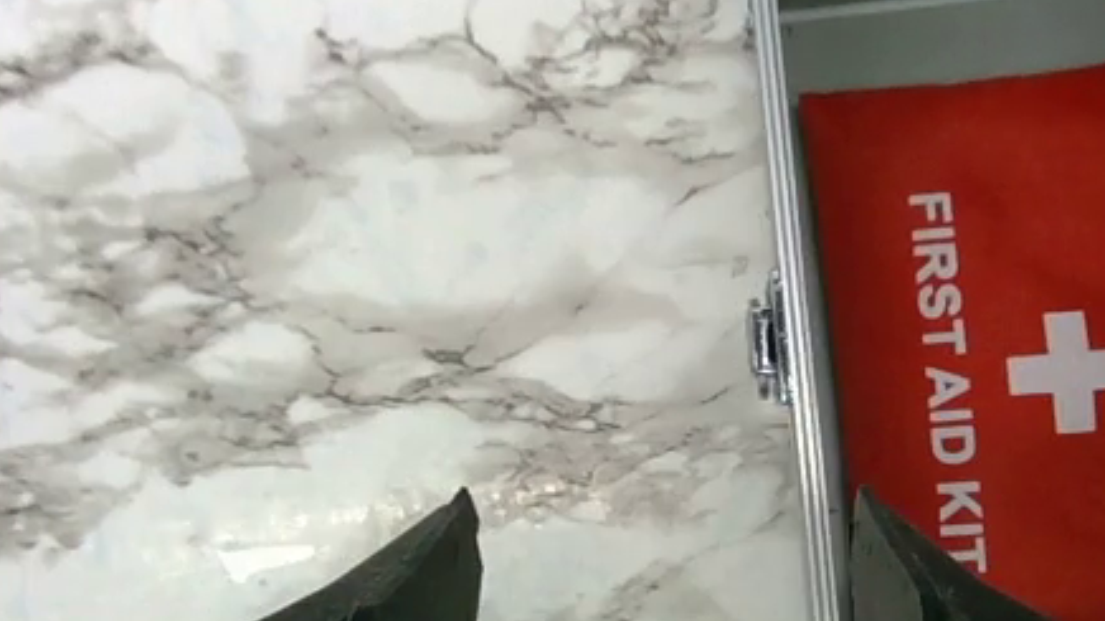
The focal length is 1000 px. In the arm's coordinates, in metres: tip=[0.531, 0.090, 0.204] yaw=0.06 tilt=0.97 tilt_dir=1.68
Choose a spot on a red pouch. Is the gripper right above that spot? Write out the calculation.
Red pouch: pixel (1037, 239)
Going straight down, the gripper lands at: (728, 510)
Error right in the image: about 0.097 m
Error up in the image: about 0.080 m
Image right, in the arm's axes = (cos(yaw), sin(yaw)) = (cos(0.06), sin(0.06)) = (0.998, 0.060)
Image up, in the arm's axes = (-sin(yaw), cos(yaw)) = (-0.060, 0.998)
Move = error right * image right + error up * image up = 0.097 * (0.998, 0.060) + 0.080 * (-0.060, 0.998) = (0.092, 0.086) m
Goal = tip + move = (0.531, 0.090) + (0.092, 0.086) = (0.623, 0.176) m
Distance to move = sqrt(0.092^2 + 0.086^2) = 0.126 m
Lined up (within 0.02 m)? 0.126 >= 0.02, so no
